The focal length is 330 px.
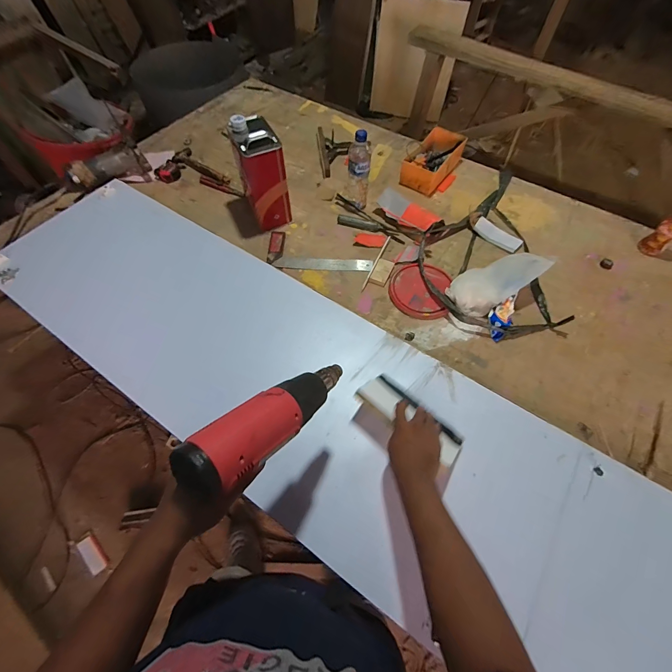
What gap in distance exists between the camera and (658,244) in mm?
977

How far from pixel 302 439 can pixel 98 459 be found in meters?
1.396

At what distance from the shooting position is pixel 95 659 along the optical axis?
12.95 inches

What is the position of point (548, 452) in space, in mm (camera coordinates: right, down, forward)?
(423, 232, 667)

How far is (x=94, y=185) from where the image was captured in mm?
1149

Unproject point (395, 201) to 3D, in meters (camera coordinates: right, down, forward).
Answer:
(0.185, -0.417, 1.037)

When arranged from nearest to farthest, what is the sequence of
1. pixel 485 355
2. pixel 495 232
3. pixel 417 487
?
pixel 417 487 < pixel 485 355 < pixel 495 232

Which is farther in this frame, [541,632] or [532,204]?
[532,204]

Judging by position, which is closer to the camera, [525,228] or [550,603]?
[550,603]

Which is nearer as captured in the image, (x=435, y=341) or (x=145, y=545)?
(x=145, y=545)

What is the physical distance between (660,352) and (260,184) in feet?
3.715

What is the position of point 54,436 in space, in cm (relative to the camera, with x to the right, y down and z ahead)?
(-137.1, 48.9, 163.3)

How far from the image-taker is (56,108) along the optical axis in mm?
1858

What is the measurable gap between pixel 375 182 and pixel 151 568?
1.157m

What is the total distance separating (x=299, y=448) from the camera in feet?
2.231

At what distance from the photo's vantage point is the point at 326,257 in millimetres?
971

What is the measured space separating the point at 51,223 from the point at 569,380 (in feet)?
5.006

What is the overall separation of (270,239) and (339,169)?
16.63 inches

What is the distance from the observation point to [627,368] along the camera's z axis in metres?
0.813

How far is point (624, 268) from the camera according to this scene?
96.5 cm

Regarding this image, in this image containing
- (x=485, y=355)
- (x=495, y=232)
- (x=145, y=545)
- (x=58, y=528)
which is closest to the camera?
(x=145, y=545)

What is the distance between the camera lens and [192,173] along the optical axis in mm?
1177

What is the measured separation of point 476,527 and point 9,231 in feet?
5.044
